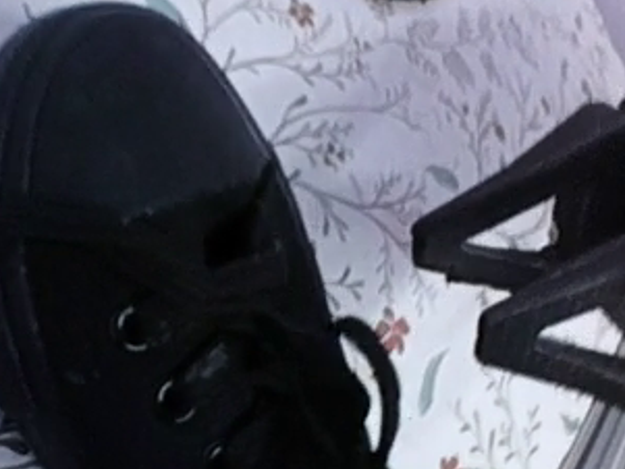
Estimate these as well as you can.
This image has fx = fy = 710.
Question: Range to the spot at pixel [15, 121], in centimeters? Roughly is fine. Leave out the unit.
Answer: 12

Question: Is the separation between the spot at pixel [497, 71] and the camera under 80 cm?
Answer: yes

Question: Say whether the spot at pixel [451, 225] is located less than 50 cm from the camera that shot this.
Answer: yes

